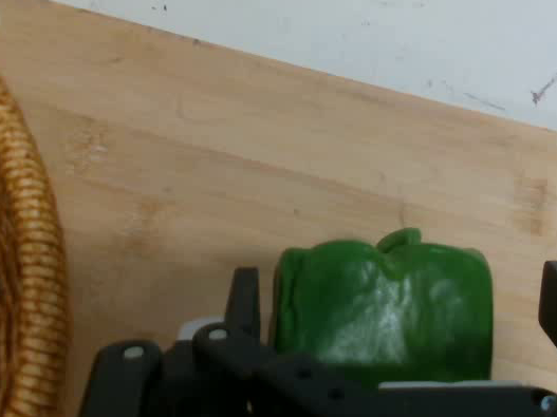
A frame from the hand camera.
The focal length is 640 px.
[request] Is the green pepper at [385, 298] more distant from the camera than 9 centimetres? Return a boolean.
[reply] True
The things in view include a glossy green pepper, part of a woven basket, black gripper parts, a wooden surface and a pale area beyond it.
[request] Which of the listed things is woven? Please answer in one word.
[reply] Basket
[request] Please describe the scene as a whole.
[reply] A light brown wooden surface fills most of the view, with a pale, marked area beyond its edge at the top. A shiny green item shaped like a bell pepper rests near the bottom, partly hidden by black gripper parts. The curved rim of a woven basket is visible along the left side.
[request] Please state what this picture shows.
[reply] The picture shows a glossy green object resembling a bell pepper on a wooden surface, with black gripper parts in front of it and part of a woven basket at the left edge.
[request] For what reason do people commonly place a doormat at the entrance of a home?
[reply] A doormat allows people to wipe dirt and moisture from their shoes before entering.
